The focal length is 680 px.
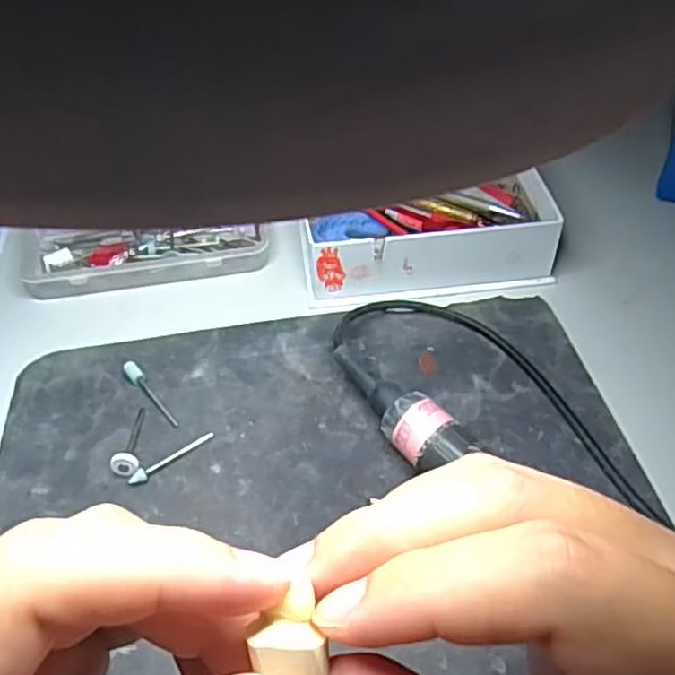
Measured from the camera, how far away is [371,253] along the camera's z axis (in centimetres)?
38.0

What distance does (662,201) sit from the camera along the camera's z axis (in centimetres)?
45.8

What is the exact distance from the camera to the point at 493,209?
16.48 inches

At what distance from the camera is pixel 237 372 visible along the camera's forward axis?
362mm

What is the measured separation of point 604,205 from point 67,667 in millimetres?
428

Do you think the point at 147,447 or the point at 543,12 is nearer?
the point at 147,447

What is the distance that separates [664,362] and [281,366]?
0.691 ft

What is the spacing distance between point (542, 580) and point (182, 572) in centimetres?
6.1

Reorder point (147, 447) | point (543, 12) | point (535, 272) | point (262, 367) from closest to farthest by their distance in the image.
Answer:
point (147, 447)
point (262, 367)
point (535, 272)
point (543, 12)

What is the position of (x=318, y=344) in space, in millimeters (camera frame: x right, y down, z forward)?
(-10, 4, 374)

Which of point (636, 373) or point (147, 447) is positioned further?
point (636, 373)

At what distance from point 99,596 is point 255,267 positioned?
1.082ft

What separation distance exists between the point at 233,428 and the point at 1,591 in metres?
0.228

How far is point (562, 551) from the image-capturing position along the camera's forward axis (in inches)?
4.44

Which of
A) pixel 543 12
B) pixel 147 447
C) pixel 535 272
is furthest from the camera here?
pixel 543 12

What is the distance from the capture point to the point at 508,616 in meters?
0.111

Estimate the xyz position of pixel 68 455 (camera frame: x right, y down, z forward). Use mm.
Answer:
(-129, 57, 327)

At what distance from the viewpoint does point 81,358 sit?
371mm

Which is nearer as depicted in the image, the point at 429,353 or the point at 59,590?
the point at 59,590

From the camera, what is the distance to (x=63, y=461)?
1.064ft

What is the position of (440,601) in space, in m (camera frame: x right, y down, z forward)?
(0.018, 0.045, 0.115)

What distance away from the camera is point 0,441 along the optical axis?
1.092 ft

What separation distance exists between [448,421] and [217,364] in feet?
0.438
